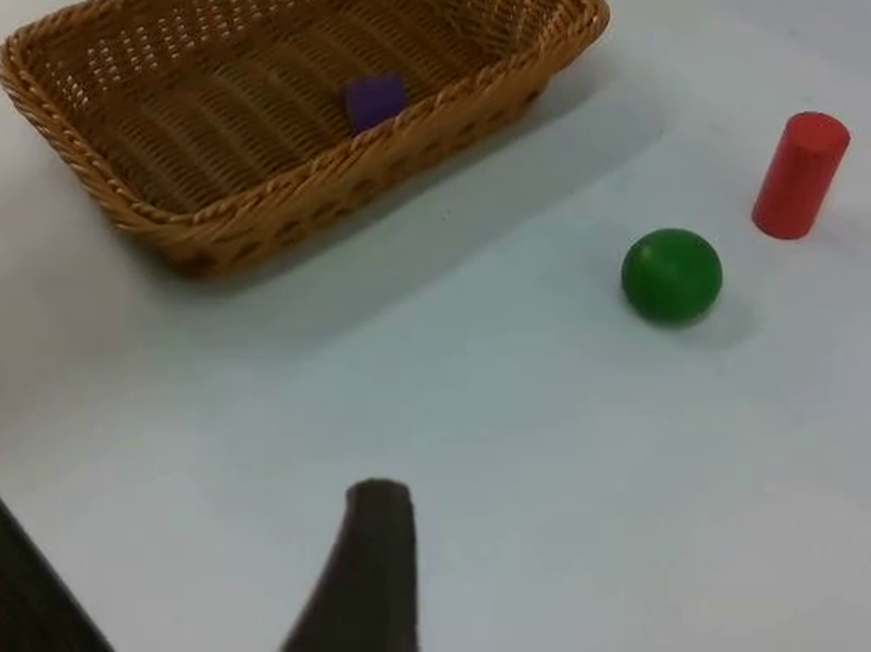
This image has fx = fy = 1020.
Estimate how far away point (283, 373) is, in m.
0.479
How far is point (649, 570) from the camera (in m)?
0.410
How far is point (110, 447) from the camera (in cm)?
45.5
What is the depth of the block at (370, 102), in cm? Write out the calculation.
True size ≈ 3.5 cm
Endpoints: (345, 111), (406, 91)
Size in the image = √((406 - 345)² + (111 - 91)²) = 64 px
Distance from the camera = focal length · true size / size in the image = 1020 · 3.5 / 64 = 55.8 cm
